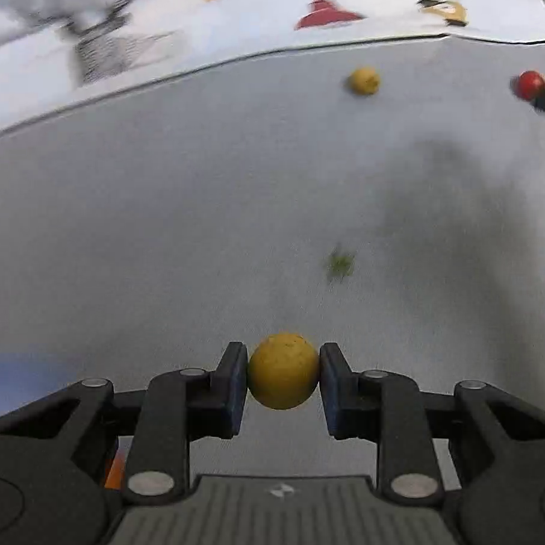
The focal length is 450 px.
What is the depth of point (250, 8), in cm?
43.5
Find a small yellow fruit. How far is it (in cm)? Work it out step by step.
Position in the image: (283, 368)
Opposite edges: (283, 333), (283, 409)
Size in pixels = 409 - 333 = 76 px
Physical size ≈ 2.3 cm
Depth = focal length × physical size / size in pixels = 450 × 2.3 / 76 = 13.6 cm
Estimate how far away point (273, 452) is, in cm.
24.8
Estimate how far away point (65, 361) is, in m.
0.266
